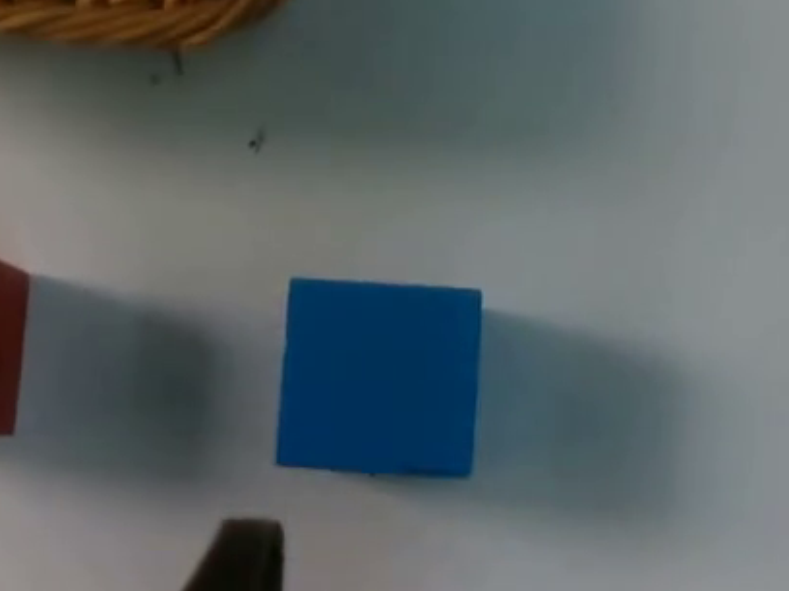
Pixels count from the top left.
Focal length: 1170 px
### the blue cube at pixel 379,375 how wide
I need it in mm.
About 50 mm across.

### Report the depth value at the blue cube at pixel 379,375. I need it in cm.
Roughly 30.3 cm.

